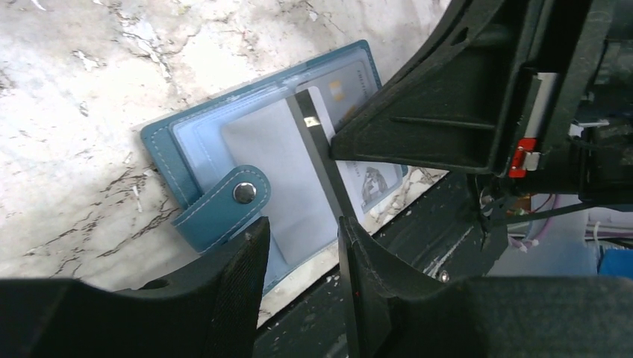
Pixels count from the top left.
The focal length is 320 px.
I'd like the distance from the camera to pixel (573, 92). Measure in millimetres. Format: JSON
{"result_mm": 133}
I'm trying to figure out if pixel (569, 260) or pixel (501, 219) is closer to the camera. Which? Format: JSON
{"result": "pixel (501, 219)"}
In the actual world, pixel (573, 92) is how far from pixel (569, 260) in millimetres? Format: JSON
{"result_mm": 525}
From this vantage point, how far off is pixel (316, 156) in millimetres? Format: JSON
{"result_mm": 176}
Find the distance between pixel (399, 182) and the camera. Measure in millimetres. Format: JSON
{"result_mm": 232}
